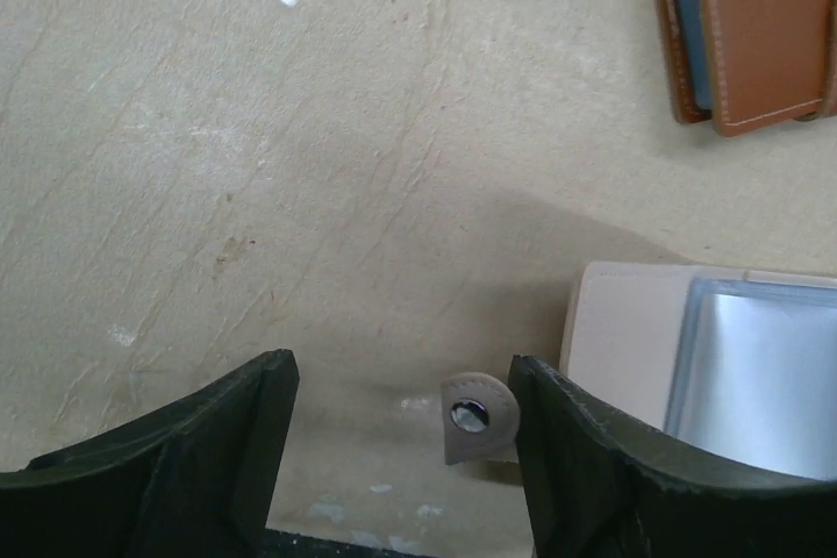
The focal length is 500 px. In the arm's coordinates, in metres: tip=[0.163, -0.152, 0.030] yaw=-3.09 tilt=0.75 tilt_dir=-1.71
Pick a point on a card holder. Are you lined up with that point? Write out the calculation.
Card holder: pixel (798, 58)
Where the gripper would land if it went straight down: (391, 346)
Gap right in the image ~ 0.129 m
Gap up in the image ~ 0.095 m
Image right, in the arm's axes = (cos(yaw), sin(yaw)) = (cos(-3.09), sin(-3.09)) = (-0.999, -0.052)
Image up, in the arm's axes = (-sin(yaw), cos(yaw)) = (0.052, -0.999)
Move = gap right * image right + gap up * image up = 0.129 * (-0.999, -0.052) + 0.095 * (0.052, -0.999) = (-0.124, -0.102) m
Target = tip + move = (0.163, -0.152) + (-0.124, -0.102) = (0.039, -0.254) m
Distance to move = sqrt((-0.124)**2 + (-0.102)**2) = 0.161 m
Lined up (within 0.02 m)? 0.161 >= 0.02, so no
